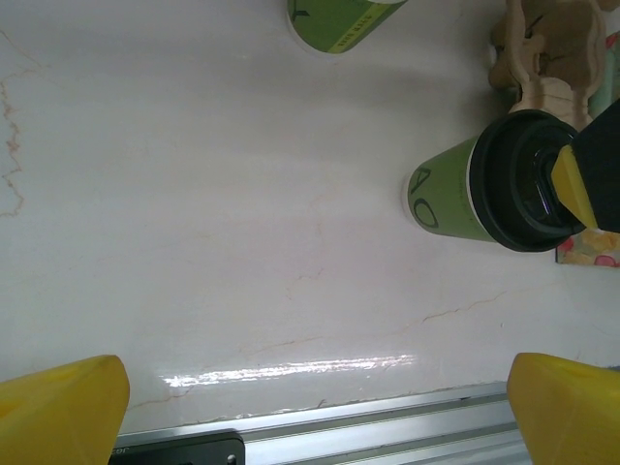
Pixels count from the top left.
Operator: Pixel <282, 336> vs pixel <475, 404>, which is nearer the lens?
Robot: pixel <282, 336>
Operator: Who is nearer to the camera, pixel <601, 387> or pixel <532, 281>?
Robot: pixel <601, 387>
Operator: I'd like the distance from the camera to pixel <481, 170>. (in metres) Number only.
Robot: 0.222
Operator: Guess how far pixel <383, 310> is from the lens. (in metres) Number only.
Robot: 0.323
Operator: Pixel <456, 88>: less than 0.17 metres from camera? Return a boolean.
Robot: False
Operator: Let me check the distance from pixel <532, 281> to pixel <383, 310>. (in metres) Number only.
Robot: 0.167
